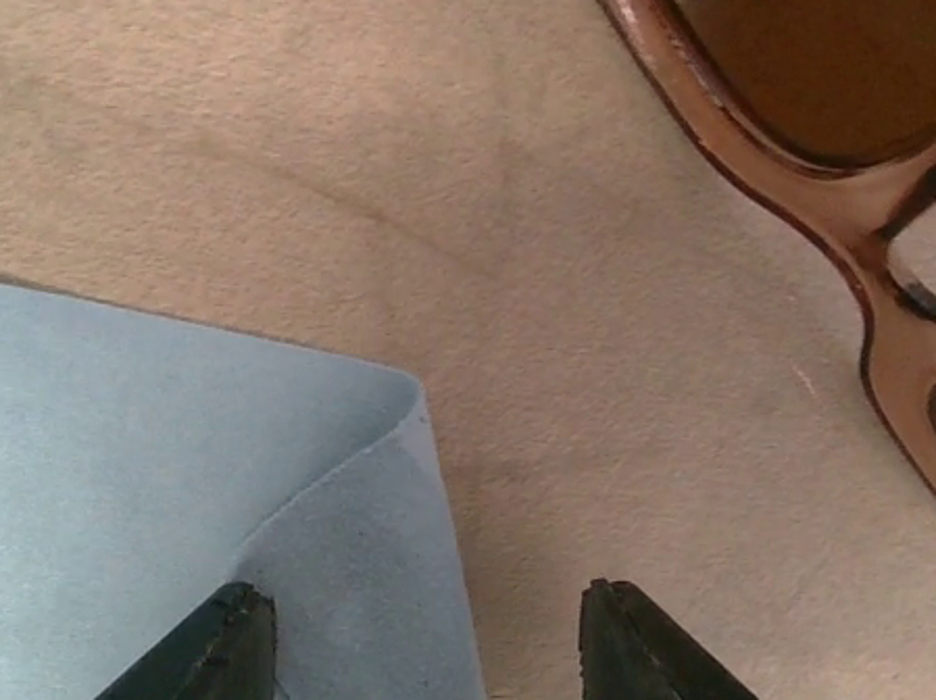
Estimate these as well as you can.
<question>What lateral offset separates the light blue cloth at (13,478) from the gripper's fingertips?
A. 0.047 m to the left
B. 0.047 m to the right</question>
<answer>A</answer>
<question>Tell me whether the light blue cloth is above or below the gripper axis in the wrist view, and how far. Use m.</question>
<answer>0.019 m up.</answer>
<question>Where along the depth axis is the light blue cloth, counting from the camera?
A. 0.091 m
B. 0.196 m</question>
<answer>A</answer>
